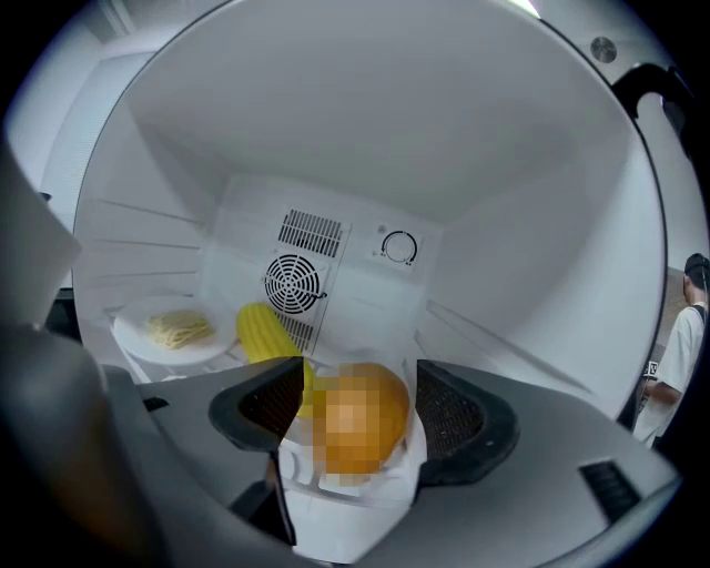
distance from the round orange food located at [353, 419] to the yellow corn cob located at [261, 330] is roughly 13cm
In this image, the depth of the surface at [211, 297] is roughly 23cm.
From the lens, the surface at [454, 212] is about 15cm away.
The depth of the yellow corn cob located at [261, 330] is 16cm.
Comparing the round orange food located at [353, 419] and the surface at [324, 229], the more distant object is the surface at [324, 229].
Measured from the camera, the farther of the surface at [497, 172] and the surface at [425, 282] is the surface at [425, 282].
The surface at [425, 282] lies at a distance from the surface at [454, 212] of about 9cm.
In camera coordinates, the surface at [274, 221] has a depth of 22cm.
